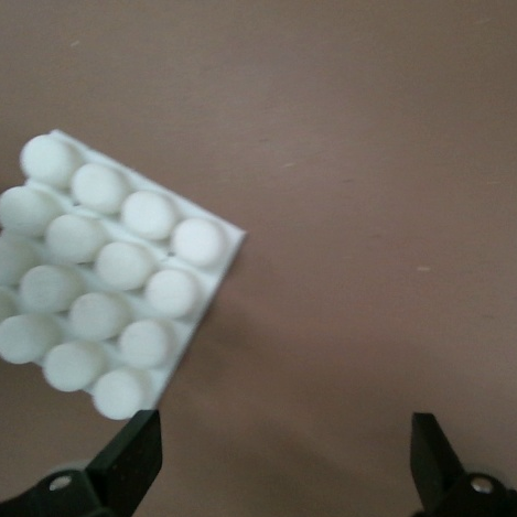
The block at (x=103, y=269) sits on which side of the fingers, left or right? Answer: left
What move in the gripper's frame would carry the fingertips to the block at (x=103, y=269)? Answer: left by 10.8cm, then up by 4.9cm, then forward by 8.0cm
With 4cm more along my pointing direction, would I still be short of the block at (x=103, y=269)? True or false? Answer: true
